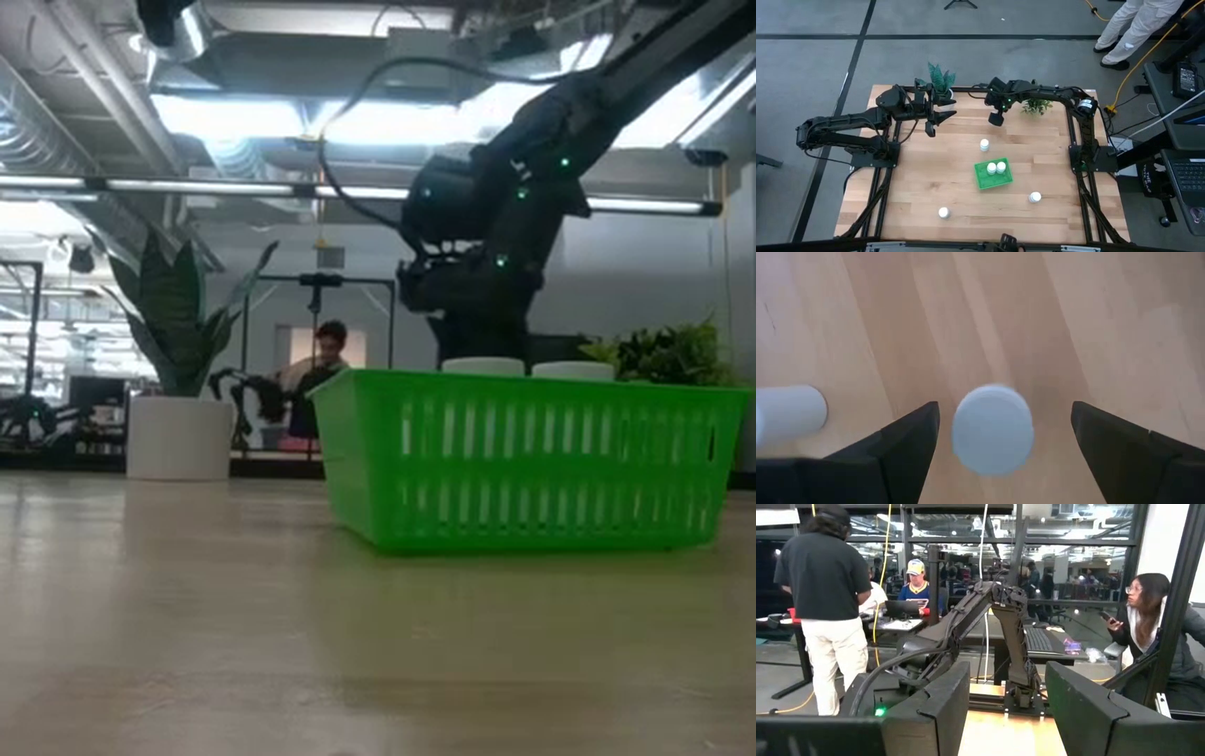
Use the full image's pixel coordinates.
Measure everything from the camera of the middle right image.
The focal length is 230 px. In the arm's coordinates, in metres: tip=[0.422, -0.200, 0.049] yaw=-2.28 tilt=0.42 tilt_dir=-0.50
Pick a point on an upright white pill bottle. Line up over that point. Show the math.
Upright white pill bottle: pixel (992, 430)
Where the gripper would land: (1001, 416)
Offset right in the image ≈ -0.005 m
Offset up in the image ≈ -0.004 m
Image right, in the arm's axes = (cos(yaw), sin(yaw)) = (cos(-2.28), sin(-2.28)) = (-0.651, -0.759)
Image up, in the arm's axes = (-sin(yaw), cos(yaw)) = (0.759, -0.651)
Move = offset right · image right + offset up · image up = -0.005 · (-0.651, -0.759) + (-0.004) · (0.759, -0.651) = (0.000, 0.006) m
Target = tip + move = (0.422, -0.200) + (0.000, 0.006) = (0.422, -0.194) m
Length of the move = √(0.000² + 0.006²) = 0.006 m
Lined up before moving (within 0.02 m)? 0.006 < 0.02, so yes
